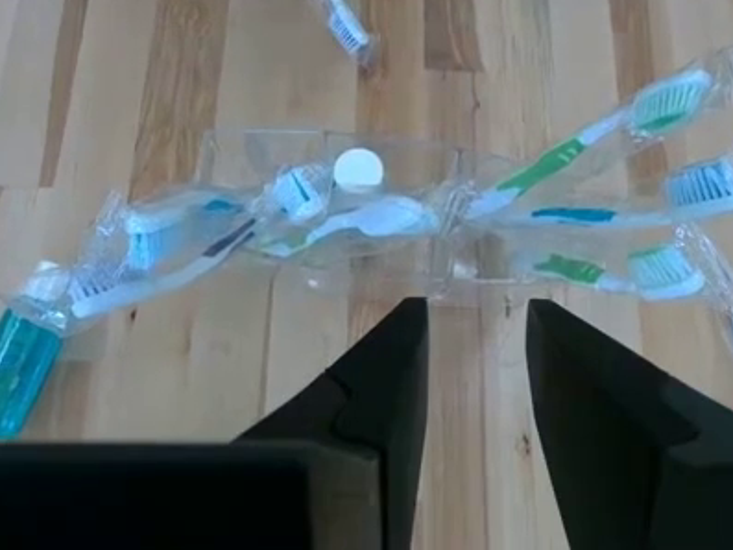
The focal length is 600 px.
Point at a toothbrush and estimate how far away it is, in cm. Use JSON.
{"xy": [665, 106], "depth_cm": 20.4}
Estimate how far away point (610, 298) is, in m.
0.360
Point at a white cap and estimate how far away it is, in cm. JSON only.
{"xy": [357, 165], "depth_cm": 27.2}
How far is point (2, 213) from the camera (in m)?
0.343
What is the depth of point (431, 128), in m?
0.381
